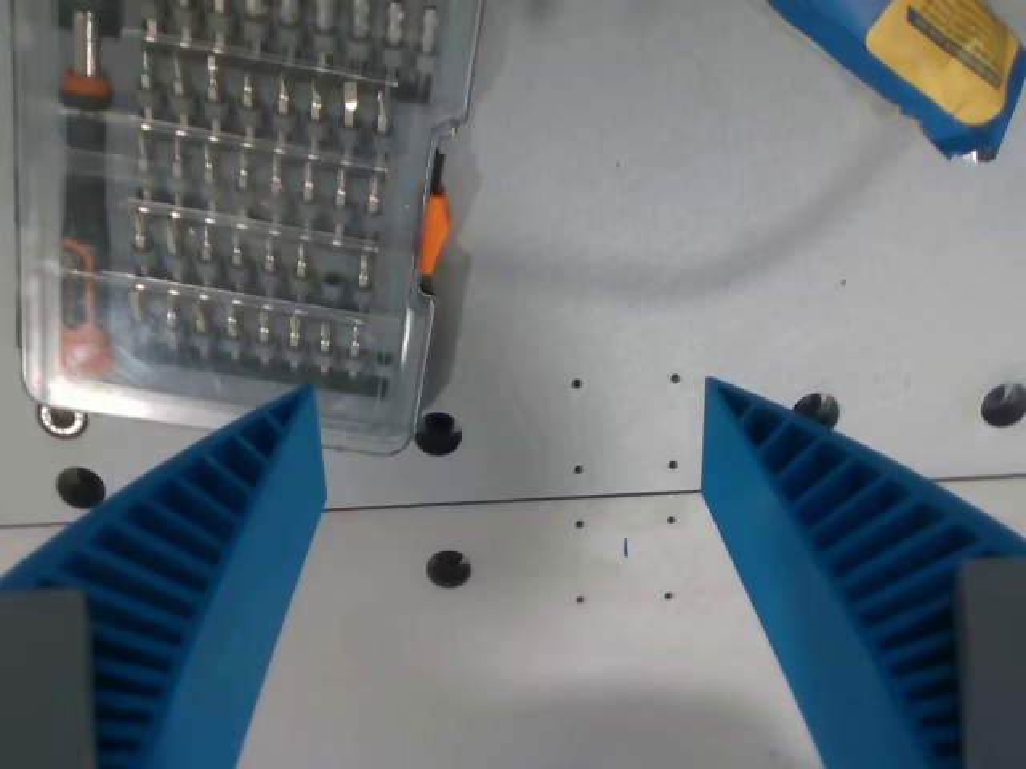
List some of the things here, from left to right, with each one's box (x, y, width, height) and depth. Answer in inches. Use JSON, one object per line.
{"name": "clear plastic screwdriver bit set", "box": [13, 0, 468, 453], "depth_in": 12.1}
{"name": "blue and yellow package", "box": [770, 0, 256, 159], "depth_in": 11.2}

